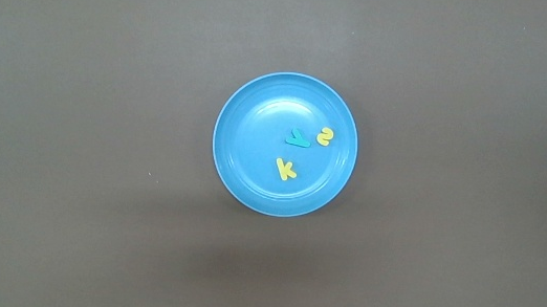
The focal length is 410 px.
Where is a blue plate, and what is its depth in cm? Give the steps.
Position in the image: (285, 145)
Endpoints: (285, 72), (285, 216)
Span in pixels = 216 - 72 = 144 px
True span ~ 19.6 cm
Distance from the camera = focal length * true span / span in pixels = 410 * 19.6 / 144 = 55.8 cm
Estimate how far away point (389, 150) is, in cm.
58.1
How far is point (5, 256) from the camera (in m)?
0.605
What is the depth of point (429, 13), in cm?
54.8
